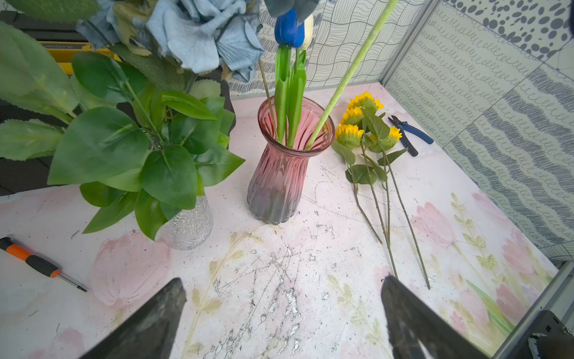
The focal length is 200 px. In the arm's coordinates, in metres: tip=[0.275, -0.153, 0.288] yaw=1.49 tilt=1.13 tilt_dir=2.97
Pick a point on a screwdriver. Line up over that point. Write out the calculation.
Screwdriver: at (46, 266)
Where the gripper would land: (249, 322)
Offset right in the picture: about -0.293 m
Offset up in the picture: about 0.060 m
Picture right, in the arm's axes = (cos(yaw), sin(yaw)) = (cos(1.49), sin(1.49)) = (0.081, 0.997)
Picture up, in the arm's axes = (-sin(yaw), cos(yaw)) = (-0.997, 0.081)
Move = offset right * picture right + offset up * picture up = -0.293 * (0.081, 0.997) + 0.060 * (-0.997, 0.081) = (-0.084, -0.287) m
New position = tip + move = (0.275, -0.153) + (-0.084, -0.287) = (0.191, -0.440) m
Length of the move = sqrt((-0.084)^2 + (-0.287)^2) = 0.299 m
Lined up already (within 0.02 m)? 0.299 >= 0.02, so no
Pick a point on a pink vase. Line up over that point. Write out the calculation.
Pink vase: at (276, 185)
Where the gripper would land: (249, 322)
Offset right in the picture: about 0.018 m
Offset up in the picture: about 0.158 m
Picture right, in the arm's axes = (cos(yaw), sin(yaw)) = (cos(1.49), sin(1.49)) = (0.081, 0.997)
Picture up, in the arm's axes = (-sin(yaw), cos(yaw)) = (-0.997, 0.081)
Move = offset right * picture right + offset up * picture up = 0.018 * (0.081, 0.997) + 0.158 * (-0.997, 0.081) = (-0.156, 0.031) m
New position = tip + move = (0.275, -0.153) + (-0.156, 0.031) = (0.119, -0.122) m
Length of the move = sqrt((-0.156)^2 + 0.031^2) = 0.159 m
Lined up already (within 0.02 m)? 0.159 >= 0.02, so no
